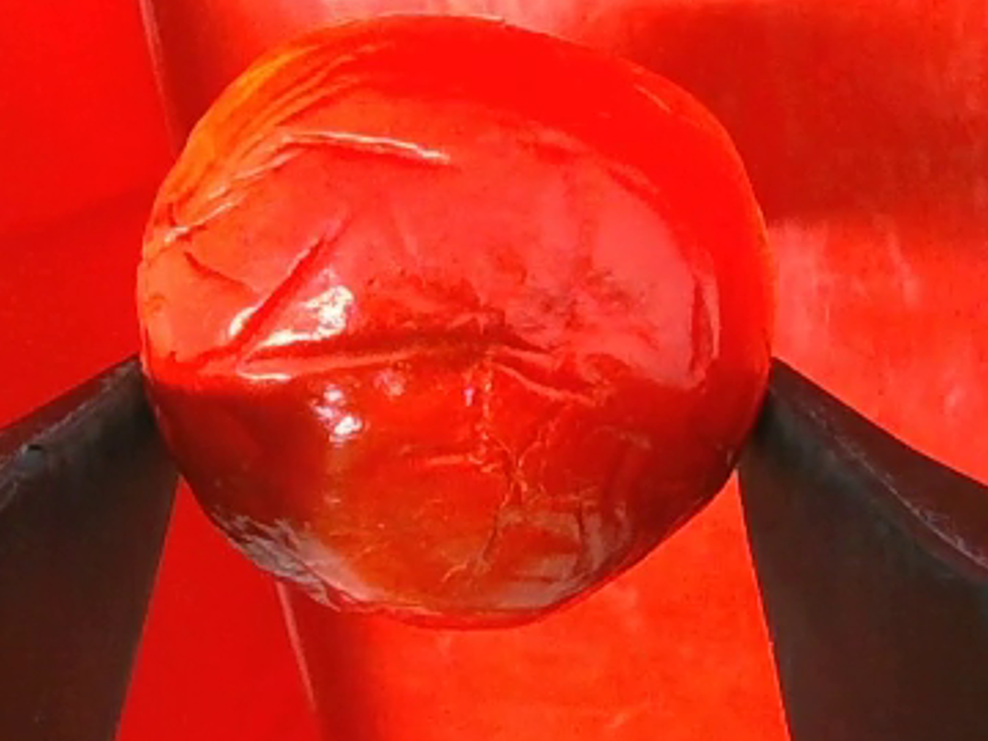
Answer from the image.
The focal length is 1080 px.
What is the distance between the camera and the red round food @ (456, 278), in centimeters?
roughly 10.8 cm

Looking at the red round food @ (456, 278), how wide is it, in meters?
roughly 0.071 m

